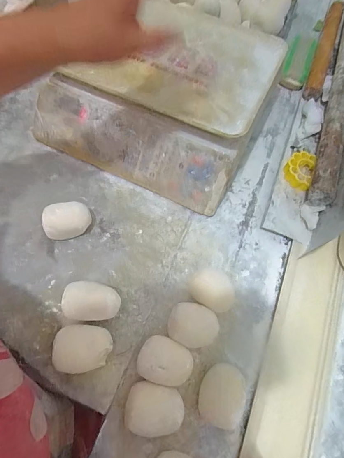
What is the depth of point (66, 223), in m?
0.40
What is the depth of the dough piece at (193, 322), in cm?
36.8
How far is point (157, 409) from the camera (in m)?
0.30
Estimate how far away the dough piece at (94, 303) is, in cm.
37.2
